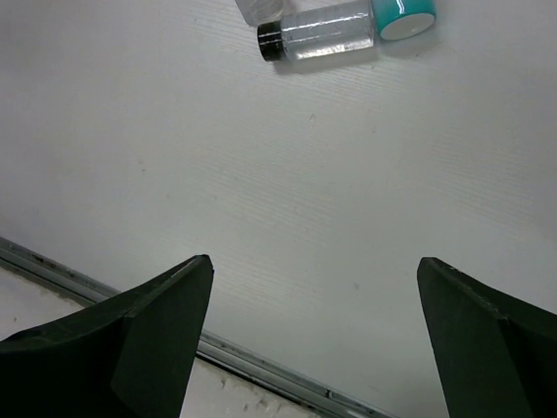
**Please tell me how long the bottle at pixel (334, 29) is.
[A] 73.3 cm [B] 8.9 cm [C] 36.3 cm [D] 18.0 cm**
B

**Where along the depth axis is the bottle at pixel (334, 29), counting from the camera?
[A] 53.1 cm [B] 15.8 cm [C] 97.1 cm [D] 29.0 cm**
D

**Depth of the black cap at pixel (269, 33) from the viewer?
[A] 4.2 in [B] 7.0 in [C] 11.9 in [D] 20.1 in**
C

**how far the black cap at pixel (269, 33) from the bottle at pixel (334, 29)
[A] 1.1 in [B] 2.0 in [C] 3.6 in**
B

